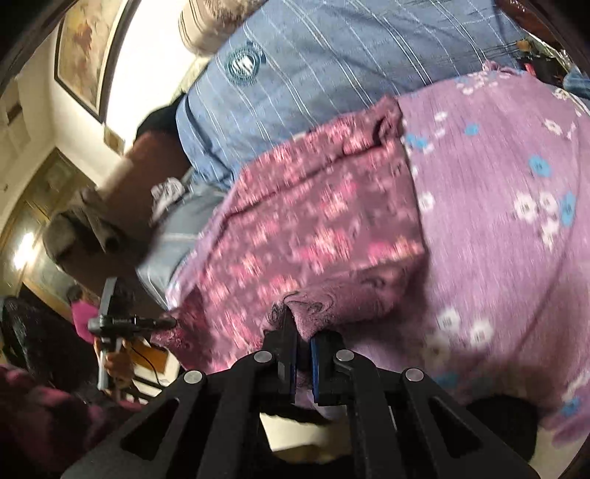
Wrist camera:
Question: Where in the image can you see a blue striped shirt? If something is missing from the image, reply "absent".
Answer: (332, 85)

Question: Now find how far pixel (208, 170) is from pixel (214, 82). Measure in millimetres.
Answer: 354

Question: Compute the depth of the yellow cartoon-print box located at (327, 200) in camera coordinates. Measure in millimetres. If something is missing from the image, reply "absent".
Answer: absent

